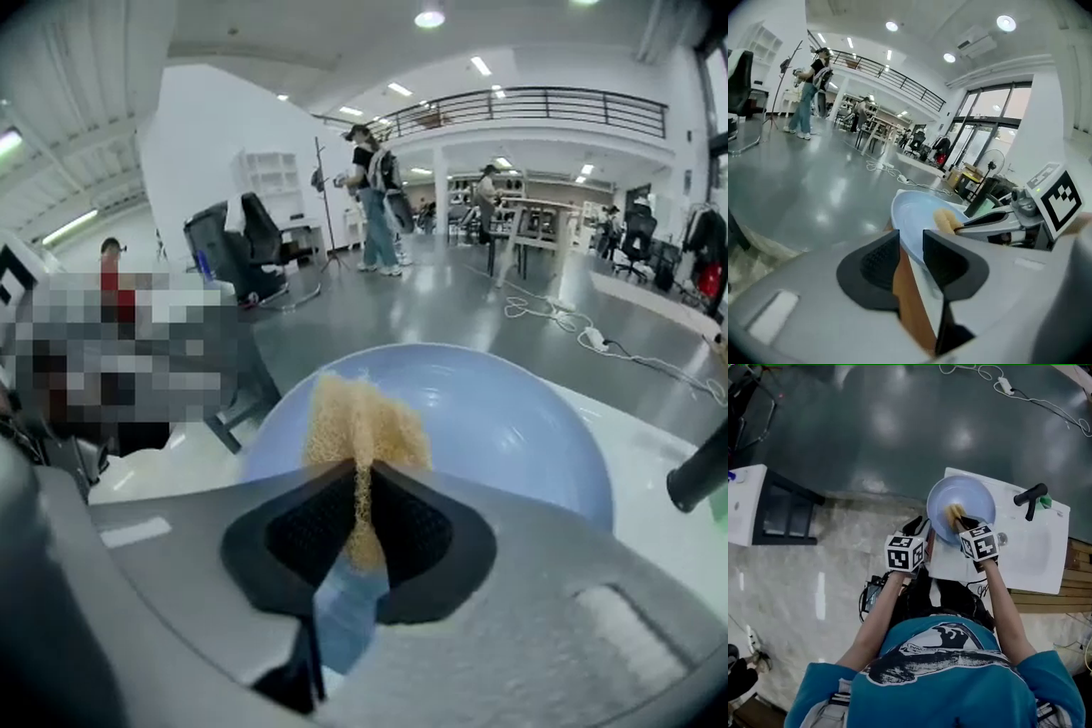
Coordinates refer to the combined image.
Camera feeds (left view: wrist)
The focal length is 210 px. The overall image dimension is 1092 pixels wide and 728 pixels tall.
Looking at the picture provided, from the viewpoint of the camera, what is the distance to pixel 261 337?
4.819ft

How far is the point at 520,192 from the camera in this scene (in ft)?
10.786

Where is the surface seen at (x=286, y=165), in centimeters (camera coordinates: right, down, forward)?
(-115.7, -294.9, 237.7)

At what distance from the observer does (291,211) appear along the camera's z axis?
2.792 metres

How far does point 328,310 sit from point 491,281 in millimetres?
1502

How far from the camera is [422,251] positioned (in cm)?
298.9

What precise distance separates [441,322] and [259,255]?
1.540 metres

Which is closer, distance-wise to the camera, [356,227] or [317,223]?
[317,223]

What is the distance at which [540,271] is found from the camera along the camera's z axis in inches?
73.05

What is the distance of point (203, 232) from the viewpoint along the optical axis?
1486mm

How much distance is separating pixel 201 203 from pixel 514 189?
5825 millimetres

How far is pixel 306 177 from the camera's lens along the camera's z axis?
271.2cm

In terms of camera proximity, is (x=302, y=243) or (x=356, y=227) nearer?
(x=302, y=243)

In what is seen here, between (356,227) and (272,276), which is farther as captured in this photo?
(356,227)

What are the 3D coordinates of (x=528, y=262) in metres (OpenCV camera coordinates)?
(2.042, -1.248, 2.120)

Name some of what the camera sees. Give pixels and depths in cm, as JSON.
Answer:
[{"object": "blue plate", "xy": [514, 412], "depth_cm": 16.6}, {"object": "tan sponge", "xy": [357, 415], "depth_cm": 10.7}]

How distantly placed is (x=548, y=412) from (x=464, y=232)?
5418mm

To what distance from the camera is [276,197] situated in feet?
8.203
